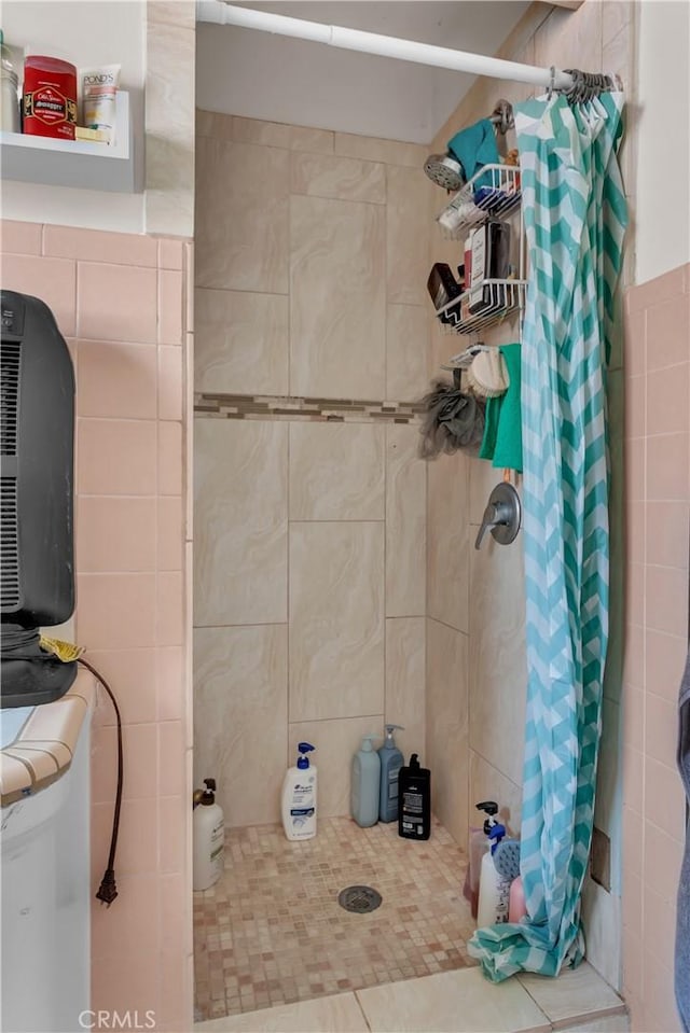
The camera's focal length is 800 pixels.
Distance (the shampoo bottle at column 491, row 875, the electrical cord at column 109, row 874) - 82 cm
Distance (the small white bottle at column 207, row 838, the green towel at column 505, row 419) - 123 cm
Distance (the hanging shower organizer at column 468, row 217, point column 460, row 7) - 51 cm
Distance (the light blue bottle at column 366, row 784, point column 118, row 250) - 157 cm
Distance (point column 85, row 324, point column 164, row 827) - 88 cm
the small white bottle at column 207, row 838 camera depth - 195 cm
